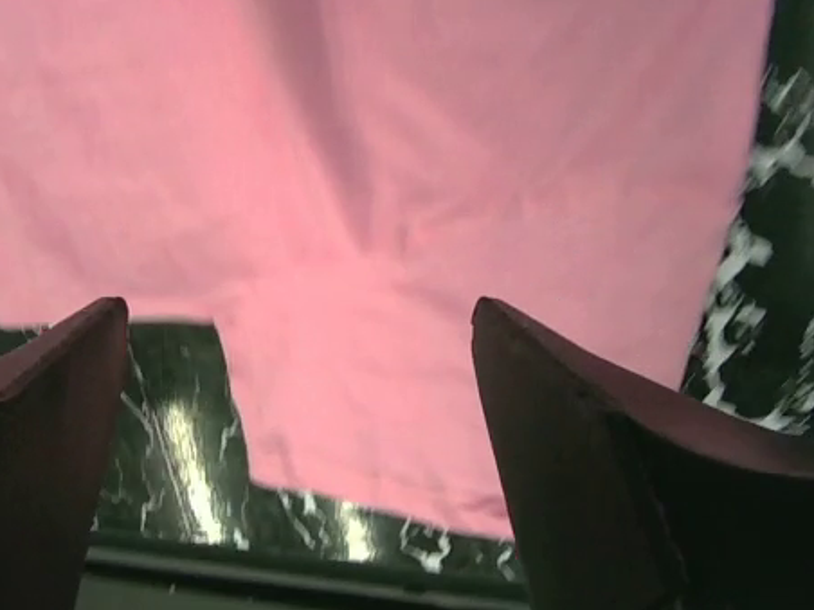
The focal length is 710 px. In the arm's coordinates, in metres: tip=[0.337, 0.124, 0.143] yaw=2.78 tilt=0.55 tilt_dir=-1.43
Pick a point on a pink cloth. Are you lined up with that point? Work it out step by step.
Pink cloth: pixel (308, 65)
Going straight down, the gripper lands at: (401, 145)
Gap right in the image: about -0.034 m
Gap up in the image: about 0.029 m
Image right, in the arm's axes = (cos(yaw), sin(yaw)) = (cos(2.78), sin(2.78)) = (-0.935, 0.354)
Image up, in the arm's axes = (-sin(yaw), cos(yaw)) = (-0.354, -0.935)
Move = gap right * image right + gap up * image up = -0.034 * (-0.935, 0.354) + 0.029 * (-0.354, -0.935) = (0.022, -0.039) m
Goal = tip + move = (0.337, 0.124) + (0.022, -0.039) = (0.359, 0.085) m
Distance to move = sqrt(0.022^2 + (-0.039)^2) = 0.045 m
Lined up (within 0.02 m)? 0.045 >= 0.02, so no
